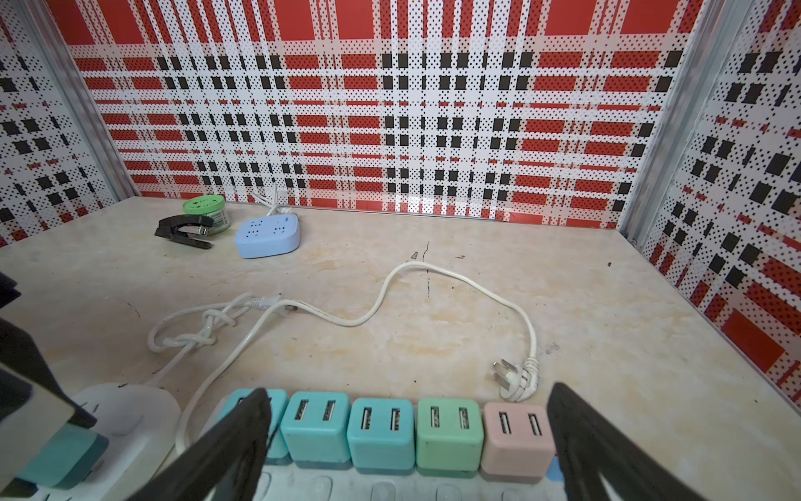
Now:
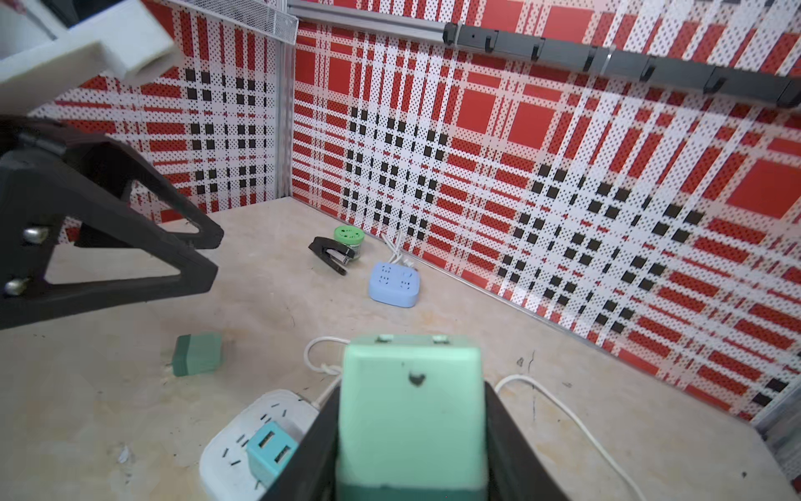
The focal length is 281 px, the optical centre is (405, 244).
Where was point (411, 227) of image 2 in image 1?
[287, 178]
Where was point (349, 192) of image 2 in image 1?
[204, 165]
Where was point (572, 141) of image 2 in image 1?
[400, 17]
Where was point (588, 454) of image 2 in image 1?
[480, 303]
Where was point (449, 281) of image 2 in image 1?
[339, 216]
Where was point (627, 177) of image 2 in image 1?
[461, 39]
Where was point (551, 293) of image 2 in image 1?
[440, 189]
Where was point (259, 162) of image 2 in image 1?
[69, 166]
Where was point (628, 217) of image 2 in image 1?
[475, 82]
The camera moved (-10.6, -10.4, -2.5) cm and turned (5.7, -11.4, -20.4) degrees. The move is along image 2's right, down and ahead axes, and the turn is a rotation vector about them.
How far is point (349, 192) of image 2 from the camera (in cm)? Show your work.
In image 1: (204, 165)
Lens distortion: small
Corrected for the turn = (204, 165) rotated by (-5.7, 11.4, 20.4) degrees = (311, 153)
Shift in y = 153 - 192 = -39 px
Pixels from centre = 153 - 244 = -91 px
Depth = (focal length * move down - pixels from centre * move ahead) / shift = (281 * (-10.4) - (-91) * (-2.5)) / (-39) = (-2922.4 - 227.5) / (-39) = -3149.9 / (-39) = 80.8 cm
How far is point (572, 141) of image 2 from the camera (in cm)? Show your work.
In image 1: (400, 17)
Lens distortion: small, but non-square pixels can throw off triangulation
Estimated depth: about 53.0 cm
